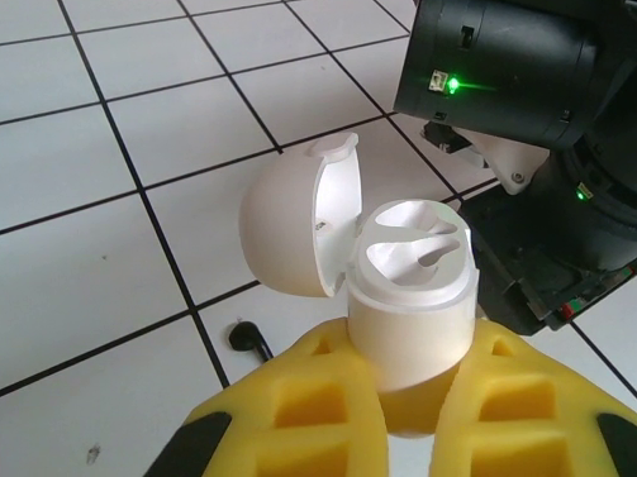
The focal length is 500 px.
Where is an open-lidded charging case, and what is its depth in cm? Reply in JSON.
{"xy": [403, 261], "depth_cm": 8.4}
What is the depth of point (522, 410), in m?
0.07
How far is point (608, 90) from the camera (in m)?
0.14
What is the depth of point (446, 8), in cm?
13.7
